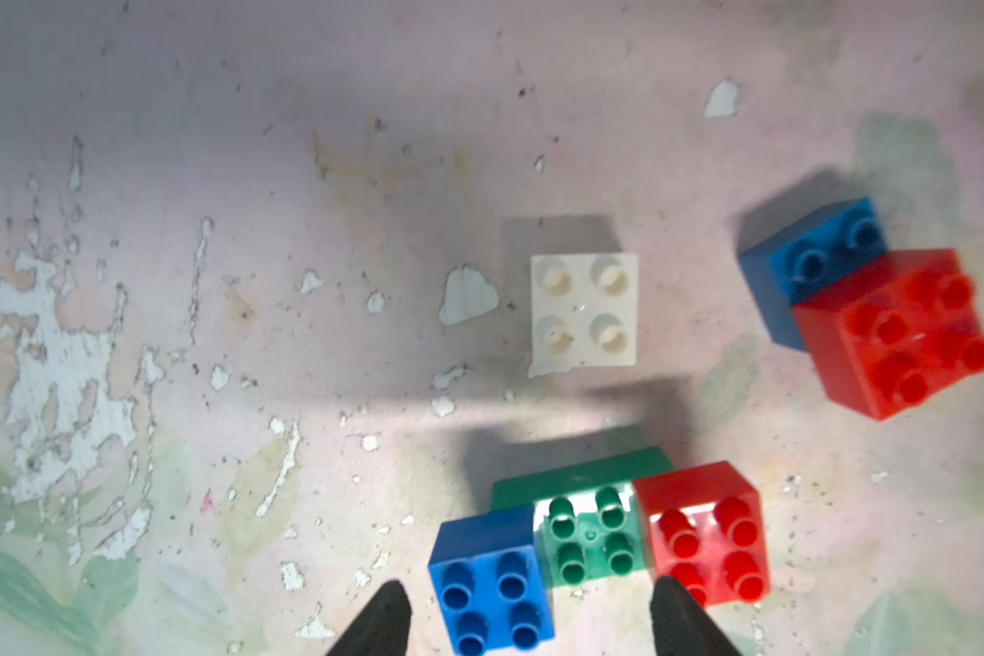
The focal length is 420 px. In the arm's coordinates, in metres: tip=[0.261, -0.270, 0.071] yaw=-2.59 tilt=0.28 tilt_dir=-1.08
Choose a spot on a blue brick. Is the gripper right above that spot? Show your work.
Blue brick: at (487, 575)
Where the gripper would land: (527, 463)
Error right in the image ≈ -0.012 m
Error up in the image ≈ -0.015 m
Image right, in the arm's axes = (cos(yaw), sin(yaw)) = (cos(-2.59), sin(-2.59)) = (-0.852, -0.524)
Image up, in the arm's axes = (-sin(yaw), cos(yaw)) = (0.524, -0.852)
Move = error right × image right + error up × image up = -0.012 × (-0.852, -0.524) + (-0.015) × (0.524, -0.852) = (0.002, 0.019) m
Target = tip + move = (0.261, -0.270) + (0.002, 0.019) = (0.263, -0.251) m
Length of the move = √(0.002² + 0.019²) = 0.019 m
Lined up (within 0.02 m)? 0.019 < 0.02, so yes
